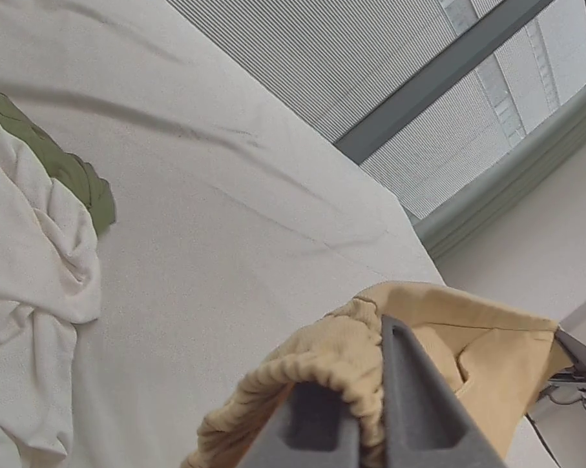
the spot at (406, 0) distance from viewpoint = 104.5 centimeters
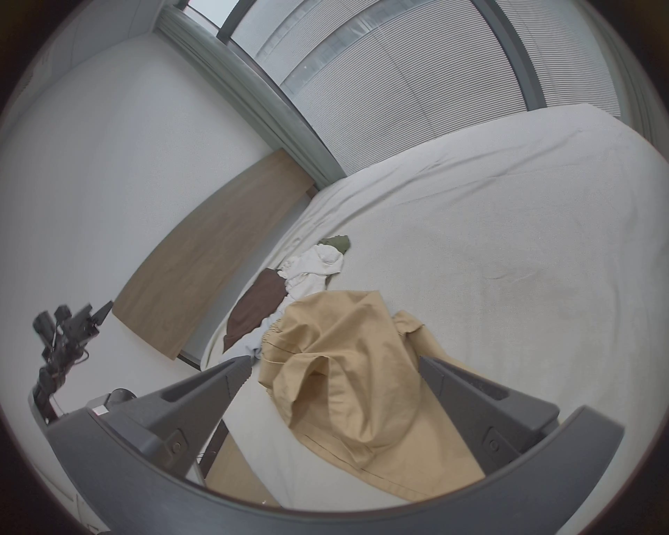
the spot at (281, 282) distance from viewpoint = 57.2 centimeters
